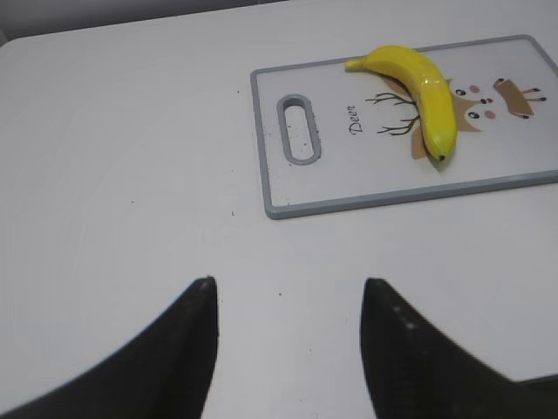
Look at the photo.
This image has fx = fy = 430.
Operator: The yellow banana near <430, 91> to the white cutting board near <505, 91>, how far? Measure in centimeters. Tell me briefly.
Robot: About 10.7cm apart.
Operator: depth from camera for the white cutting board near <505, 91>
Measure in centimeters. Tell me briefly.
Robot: The white cutting board near <505, 91> sits about 50.1cm away.
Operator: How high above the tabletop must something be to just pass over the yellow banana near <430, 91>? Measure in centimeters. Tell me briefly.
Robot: It reaches 4.0cm.
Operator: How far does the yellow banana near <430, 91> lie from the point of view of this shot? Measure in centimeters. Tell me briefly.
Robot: Close to 46.2cm.
